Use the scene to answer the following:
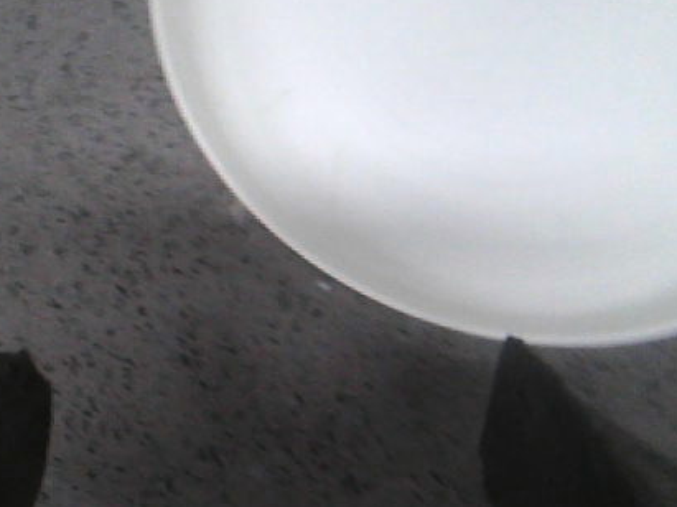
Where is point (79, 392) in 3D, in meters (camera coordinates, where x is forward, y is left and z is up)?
(0.194, 0.063, -0.034)

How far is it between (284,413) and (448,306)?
0.155ft

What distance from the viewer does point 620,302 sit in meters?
0.198

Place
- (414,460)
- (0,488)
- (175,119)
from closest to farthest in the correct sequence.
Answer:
1. (0,488)
2. (414,460)
3. (175,119)

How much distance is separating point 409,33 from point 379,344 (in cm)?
8.5

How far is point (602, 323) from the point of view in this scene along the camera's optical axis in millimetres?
192

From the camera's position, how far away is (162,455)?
19.1cm

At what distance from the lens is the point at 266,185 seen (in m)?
0.209

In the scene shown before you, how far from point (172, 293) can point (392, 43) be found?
0.090 m

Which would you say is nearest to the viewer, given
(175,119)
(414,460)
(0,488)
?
(0,488)

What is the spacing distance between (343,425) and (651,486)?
0.382 ft

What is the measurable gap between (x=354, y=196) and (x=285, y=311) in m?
0.035

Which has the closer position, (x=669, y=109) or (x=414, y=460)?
(x=414, y=460)

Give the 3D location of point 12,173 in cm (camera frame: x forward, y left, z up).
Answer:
(20.8, 8.6, 2.1)

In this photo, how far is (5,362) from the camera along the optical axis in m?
0.102

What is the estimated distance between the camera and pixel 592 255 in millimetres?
207

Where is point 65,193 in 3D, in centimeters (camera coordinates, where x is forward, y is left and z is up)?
(20.7, 7.2, 1.6)

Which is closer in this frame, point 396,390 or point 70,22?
point 396,390

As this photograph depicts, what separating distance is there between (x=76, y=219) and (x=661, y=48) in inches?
6.28

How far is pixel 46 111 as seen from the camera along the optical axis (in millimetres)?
213

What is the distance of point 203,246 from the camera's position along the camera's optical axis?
20.4 centimetres

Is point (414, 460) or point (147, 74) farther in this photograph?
point (147, 74)

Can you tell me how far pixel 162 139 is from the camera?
212 millimetres
